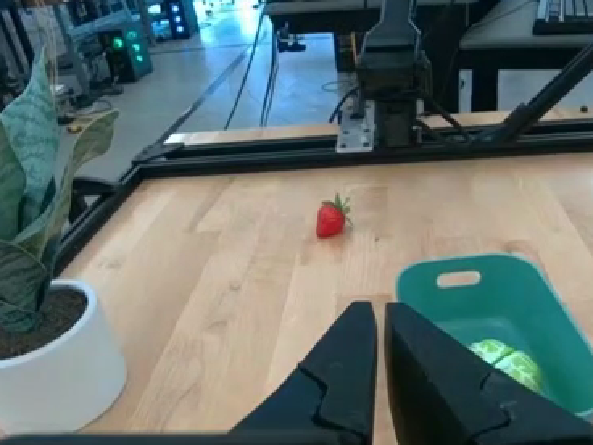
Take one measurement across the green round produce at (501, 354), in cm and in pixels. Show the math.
Physical size ~ 4.2 cm
Edges: (480, 342), (540, 379)
Size in pixels = sqrt((540 - 480)**2 + (379 - 342)**2) = 70 px
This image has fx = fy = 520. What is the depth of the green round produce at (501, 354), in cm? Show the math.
Depth = focal length * physical size / size in pixels = 520 * 4.2 / 70 = 31.2 cm
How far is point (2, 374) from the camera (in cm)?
32.8
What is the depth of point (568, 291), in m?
0.444
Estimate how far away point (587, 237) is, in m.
0.508
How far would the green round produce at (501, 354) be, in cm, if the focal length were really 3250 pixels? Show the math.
Depth = focal length * physical size / size in pixels = 3250 * 4.2 / 70 = 195.0 cm
